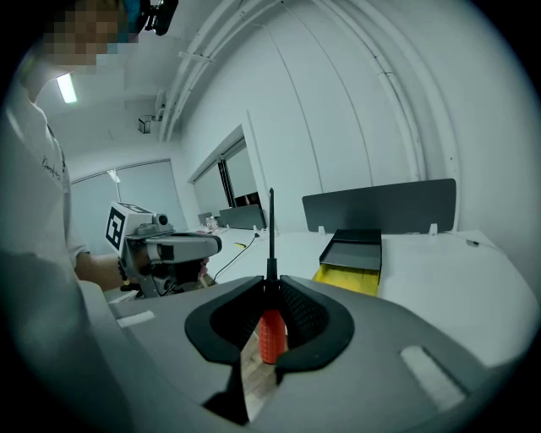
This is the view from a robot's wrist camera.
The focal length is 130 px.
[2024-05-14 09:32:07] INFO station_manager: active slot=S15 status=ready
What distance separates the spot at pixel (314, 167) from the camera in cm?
roughly 76.8cm
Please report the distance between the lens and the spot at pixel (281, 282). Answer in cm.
roughly 10.3cm
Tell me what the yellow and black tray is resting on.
On the white table.
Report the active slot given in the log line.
S15
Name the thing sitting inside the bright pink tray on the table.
The tray isn't pink; it's yellow and black.
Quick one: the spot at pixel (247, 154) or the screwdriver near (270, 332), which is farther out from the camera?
the spot at pixel (247, 154)
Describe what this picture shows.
A wide-angle view from a gripper holding a tool with a dark shaft and a red handle, facing a white table with a yellow and black tray, while a person on the left holds another device with a square black-and-white marker.
